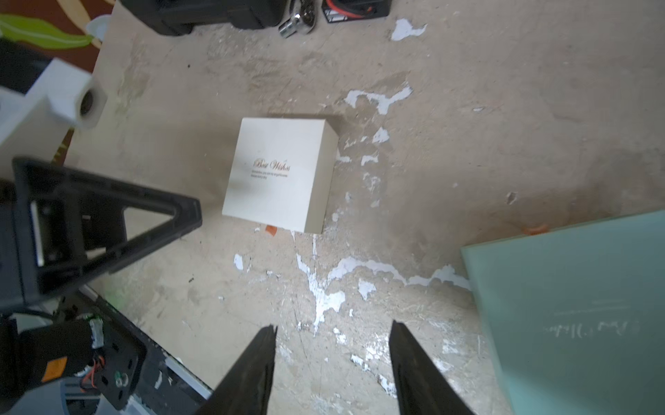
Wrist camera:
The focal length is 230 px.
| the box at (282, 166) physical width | 0.10 m |
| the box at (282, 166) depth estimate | 0.21 m |
